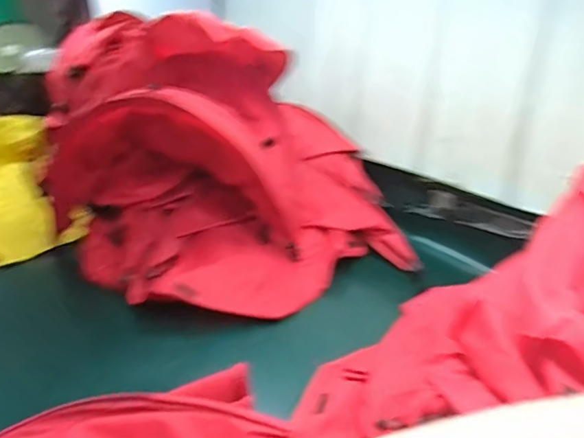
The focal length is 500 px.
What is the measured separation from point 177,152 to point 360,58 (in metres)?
0.567

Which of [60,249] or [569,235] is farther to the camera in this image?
[60,249]

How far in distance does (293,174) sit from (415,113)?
0.318 m

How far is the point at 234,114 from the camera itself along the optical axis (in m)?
1.056

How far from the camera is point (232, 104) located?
1089mm

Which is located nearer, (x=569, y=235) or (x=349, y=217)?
(x=569, y=235)

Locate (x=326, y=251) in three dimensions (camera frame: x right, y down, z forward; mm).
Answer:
(71, 66, 999)

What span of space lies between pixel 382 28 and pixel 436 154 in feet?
1.169

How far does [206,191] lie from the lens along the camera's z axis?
1100 millimetres

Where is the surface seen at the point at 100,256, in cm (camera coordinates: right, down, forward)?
(-39.2, 7.7, 101.9)

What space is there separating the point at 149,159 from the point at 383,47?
2.083ft

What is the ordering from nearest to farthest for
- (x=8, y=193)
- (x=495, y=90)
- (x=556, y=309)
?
(x=556, y=309) → (x=495, y=90) → (x=8, y=193)

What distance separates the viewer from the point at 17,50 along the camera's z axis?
2082mm

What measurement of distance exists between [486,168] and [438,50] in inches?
11.33

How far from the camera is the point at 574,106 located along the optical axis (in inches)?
33.72

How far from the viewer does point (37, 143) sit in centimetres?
138.9

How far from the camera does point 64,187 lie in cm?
102.0

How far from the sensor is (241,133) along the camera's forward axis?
1.060 metres

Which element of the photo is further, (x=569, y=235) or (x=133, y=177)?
(x=133, y=177)

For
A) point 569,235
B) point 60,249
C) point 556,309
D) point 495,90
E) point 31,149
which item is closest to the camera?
point 556,309

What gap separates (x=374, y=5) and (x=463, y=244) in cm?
63.2

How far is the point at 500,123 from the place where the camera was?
978mm

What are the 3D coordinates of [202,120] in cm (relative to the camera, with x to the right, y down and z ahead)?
(-17.9, -19.5, 99.3)
